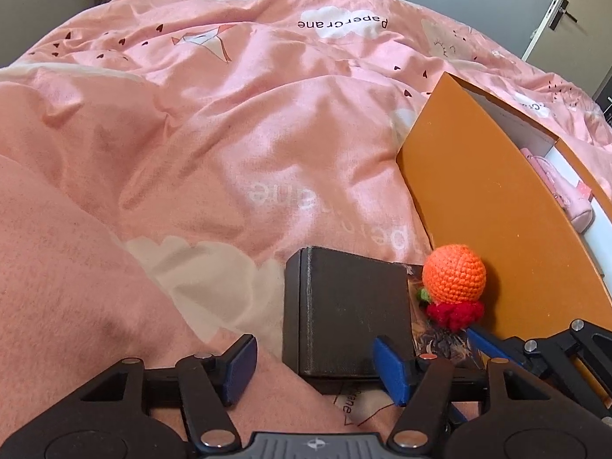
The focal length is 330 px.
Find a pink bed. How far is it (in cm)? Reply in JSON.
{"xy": [235, 156], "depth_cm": 23.5}
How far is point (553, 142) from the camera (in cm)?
31.9
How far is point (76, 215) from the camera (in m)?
0.114
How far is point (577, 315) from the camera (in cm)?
13.0
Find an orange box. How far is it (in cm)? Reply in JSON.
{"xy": [503, 218], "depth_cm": 19.0}
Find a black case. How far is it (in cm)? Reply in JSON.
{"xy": [349, 314], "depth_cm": 17.6}
